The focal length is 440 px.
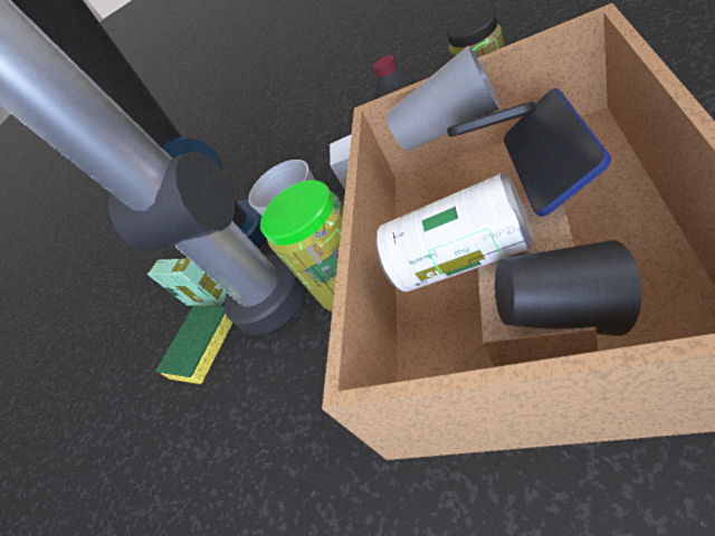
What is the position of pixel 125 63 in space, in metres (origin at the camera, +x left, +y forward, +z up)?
(0.275, 0.516, 0.243)

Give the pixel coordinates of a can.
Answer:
[455,235]

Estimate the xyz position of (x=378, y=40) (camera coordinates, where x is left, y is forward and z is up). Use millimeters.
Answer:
(-46, 975, 509)

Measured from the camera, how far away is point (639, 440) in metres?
0.316

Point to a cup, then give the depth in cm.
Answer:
(444, 102), 45.3 cm

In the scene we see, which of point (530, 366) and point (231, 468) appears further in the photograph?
point (231, 468)

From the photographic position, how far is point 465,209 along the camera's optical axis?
34.4 centimetres

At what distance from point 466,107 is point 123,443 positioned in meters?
0.567

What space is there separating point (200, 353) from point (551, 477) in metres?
0.410

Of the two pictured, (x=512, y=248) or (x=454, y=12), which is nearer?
(x=512, y=248)

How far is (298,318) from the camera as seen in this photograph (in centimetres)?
54.5

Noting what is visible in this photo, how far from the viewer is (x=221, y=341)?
576 millimetres

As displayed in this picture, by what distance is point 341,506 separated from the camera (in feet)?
1.247

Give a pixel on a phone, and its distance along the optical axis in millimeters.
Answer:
[492,118], 345 millimeters

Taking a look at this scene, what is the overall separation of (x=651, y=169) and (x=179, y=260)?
0.568 metres

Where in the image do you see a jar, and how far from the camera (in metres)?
[307, 235], 0.425 metres

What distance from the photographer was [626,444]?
12.52 inches

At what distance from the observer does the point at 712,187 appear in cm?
31.4

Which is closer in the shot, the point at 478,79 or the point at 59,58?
the point at 59,58

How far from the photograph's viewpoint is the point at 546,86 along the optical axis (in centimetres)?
51.7

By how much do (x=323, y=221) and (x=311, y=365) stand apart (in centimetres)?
16.9
